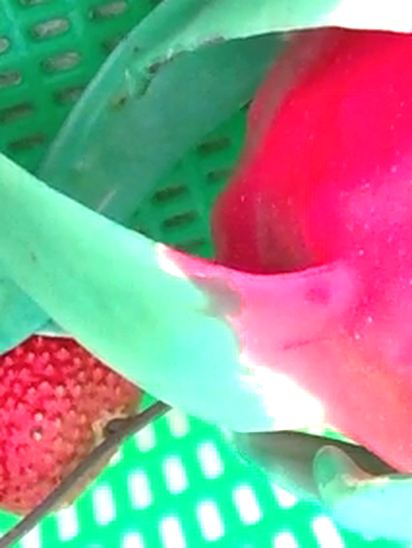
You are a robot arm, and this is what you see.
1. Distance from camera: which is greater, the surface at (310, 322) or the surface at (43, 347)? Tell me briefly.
Probably the surface at (43, 347).
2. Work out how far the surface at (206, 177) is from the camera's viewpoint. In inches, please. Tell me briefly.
It's 6.6 inches away.
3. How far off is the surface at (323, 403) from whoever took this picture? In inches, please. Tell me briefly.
That's 3.5 inches.
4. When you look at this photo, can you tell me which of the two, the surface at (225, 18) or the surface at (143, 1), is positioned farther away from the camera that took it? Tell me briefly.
That would be the surface at (143, 1).
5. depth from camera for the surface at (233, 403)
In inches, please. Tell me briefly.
Maybe 3.7 inches.
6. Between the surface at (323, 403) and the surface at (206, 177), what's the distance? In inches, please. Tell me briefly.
Just about 3.5 inches.
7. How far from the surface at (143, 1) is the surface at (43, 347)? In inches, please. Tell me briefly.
approx 2.9 inches
